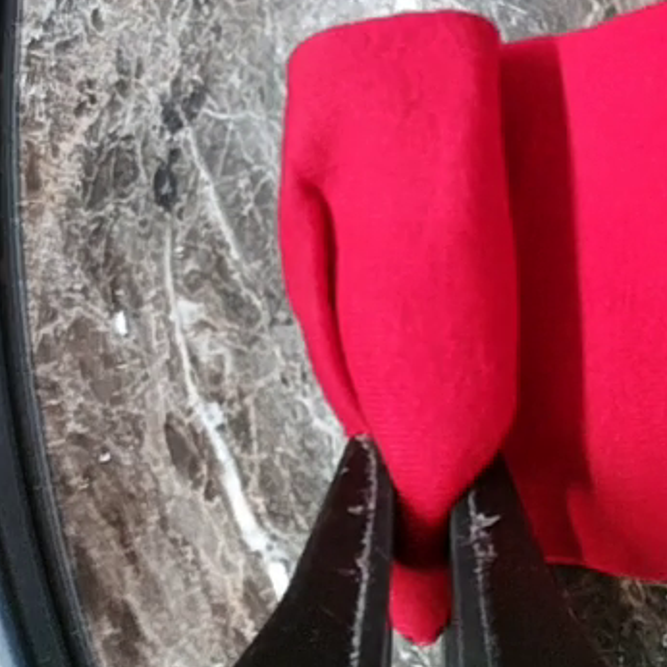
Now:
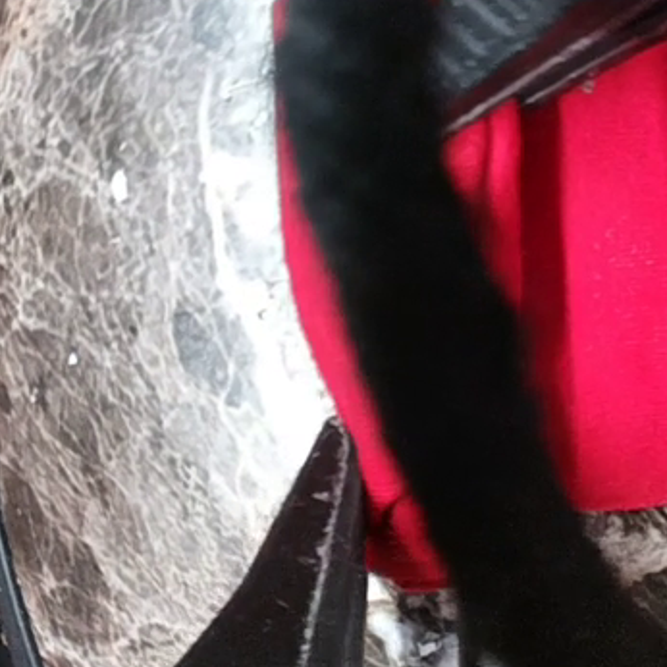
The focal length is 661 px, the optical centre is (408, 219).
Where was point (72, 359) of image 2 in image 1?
[106, 457]
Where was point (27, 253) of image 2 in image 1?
[71, 374]
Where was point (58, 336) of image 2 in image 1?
[96, 439]
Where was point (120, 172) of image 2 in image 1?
[121, 312]
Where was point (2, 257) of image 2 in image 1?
[56, 376]
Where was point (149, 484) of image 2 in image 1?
[163, 557]
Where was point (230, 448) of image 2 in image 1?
[210, 533]
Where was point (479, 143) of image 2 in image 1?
moved
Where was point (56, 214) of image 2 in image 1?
[85, 345]
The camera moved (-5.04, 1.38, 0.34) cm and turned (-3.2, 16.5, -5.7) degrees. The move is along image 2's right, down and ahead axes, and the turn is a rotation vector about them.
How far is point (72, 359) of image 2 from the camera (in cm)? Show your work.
Same point in image 1: (106, 457)
Lens distortion: too large to triangulate
Depth by eye ≈ 11.1 cm
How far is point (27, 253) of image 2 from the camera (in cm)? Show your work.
Same point in image 1: (71, 374)
Lens distortion: too large to triangulate
Depth by eye ≈ 11.4 cm
